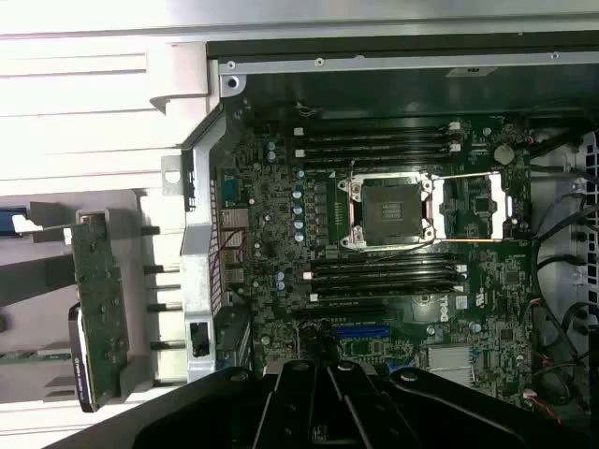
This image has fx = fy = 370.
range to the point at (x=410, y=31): 36.4cm
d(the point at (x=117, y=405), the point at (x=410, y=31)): 48.4cm
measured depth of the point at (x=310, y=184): 35.7cm
